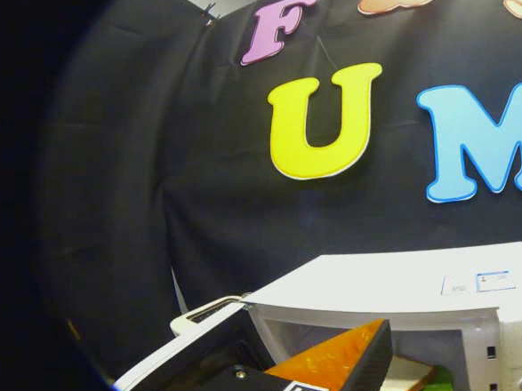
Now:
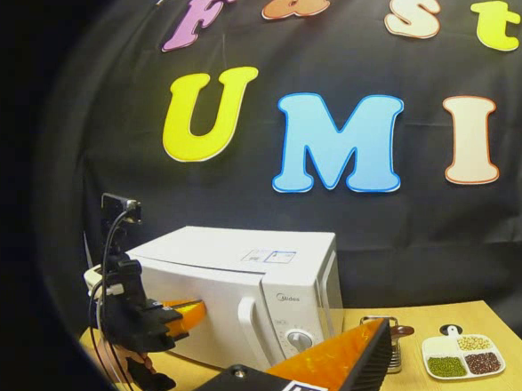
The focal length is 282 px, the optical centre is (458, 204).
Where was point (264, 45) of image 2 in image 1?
[375, 42]
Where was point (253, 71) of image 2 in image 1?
[376, 67]
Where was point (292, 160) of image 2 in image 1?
[447, 163]
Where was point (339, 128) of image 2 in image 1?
[495, 121]
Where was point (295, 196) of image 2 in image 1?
[455, 206]
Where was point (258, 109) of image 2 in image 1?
[388, 111]
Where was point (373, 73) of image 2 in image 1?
[515, 59]
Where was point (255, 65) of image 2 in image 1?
[375, 61]
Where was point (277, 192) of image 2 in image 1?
[434, 203]
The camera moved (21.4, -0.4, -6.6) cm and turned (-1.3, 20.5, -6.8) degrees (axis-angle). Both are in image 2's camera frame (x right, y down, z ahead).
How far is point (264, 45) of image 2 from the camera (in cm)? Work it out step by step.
In image 1: (375, 42)
Lens distortion: too large to triangulate
Depth by eye ≈ 56.5 cm
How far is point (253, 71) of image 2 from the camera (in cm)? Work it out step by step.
In image 1: (376, 67)
Lens distortion: too large to triangulate
Depth by eye ≈ 56.4 cm
